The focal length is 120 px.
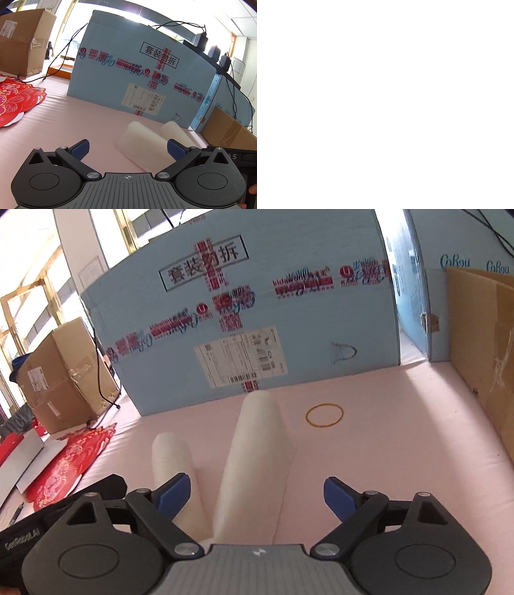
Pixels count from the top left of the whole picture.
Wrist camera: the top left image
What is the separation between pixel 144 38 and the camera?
12.10 inches

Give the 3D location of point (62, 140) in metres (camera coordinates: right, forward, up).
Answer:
(-0.118, 0.184, -0.053)

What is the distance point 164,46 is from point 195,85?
0.597 ft

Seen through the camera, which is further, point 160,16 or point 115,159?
point 160,16

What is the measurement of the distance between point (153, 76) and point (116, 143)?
0.235m

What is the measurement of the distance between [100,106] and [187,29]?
13.171ft

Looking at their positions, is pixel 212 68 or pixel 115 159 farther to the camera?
pixel 212 68

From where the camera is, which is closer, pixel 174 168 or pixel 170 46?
pixel 174 168

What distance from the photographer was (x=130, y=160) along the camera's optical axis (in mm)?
210

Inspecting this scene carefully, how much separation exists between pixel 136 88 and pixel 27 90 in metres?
0.344

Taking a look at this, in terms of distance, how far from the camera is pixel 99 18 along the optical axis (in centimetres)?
26.3

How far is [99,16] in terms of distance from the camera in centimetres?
26.0

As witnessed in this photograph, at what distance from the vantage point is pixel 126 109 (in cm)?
39.4

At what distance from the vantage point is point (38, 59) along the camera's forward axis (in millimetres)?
379

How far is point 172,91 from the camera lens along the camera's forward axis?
386 mm

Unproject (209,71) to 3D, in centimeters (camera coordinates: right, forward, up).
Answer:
(31.0, 36.5, 15.0)

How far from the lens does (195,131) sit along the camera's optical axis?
1.582ft

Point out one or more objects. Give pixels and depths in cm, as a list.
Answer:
- large light-blue carton (137, 70): 34.6 cm
